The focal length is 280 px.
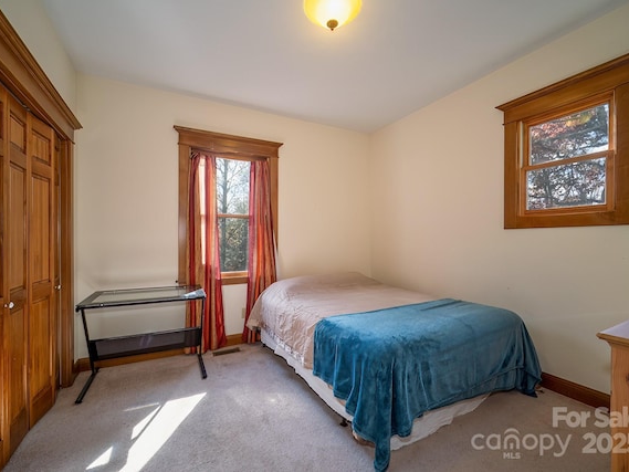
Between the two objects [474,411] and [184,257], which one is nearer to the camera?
[474,411]

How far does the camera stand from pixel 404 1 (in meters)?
1.87

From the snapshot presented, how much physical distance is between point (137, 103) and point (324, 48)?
6.55ft

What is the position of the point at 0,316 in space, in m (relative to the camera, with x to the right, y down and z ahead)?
(-1.68, 0.43, 1.51)

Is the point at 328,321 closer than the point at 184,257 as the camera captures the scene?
Yes

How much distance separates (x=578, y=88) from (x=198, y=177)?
3479 mm

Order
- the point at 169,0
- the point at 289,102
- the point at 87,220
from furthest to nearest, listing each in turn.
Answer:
the point at 289,102 > the point at 87,220 > the point at 169,0

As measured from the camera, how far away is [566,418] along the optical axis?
6.56ft

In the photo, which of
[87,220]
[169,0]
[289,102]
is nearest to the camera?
[169,0]

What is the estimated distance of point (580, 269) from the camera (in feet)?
7.15

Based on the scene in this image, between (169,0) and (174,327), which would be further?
(174,327)

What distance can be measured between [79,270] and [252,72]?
250cm

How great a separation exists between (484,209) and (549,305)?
99 cm

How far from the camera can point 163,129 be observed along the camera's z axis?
119 inches

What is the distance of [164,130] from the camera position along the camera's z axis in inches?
119

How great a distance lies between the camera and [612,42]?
2012 mm

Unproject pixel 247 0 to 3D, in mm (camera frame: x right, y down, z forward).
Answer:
(-443, -1543, 1859)

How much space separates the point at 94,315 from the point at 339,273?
261 cm

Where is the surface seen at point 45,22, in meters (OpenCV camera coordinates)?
(-1.87, -1.48, 1.96)

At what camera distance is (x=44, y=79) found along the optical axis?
1845 millimetres

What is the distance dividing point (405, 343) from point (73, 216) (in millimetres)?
2974

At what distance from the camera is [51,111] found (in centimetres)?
204

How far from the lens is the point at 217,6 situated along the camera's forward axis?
191 cm
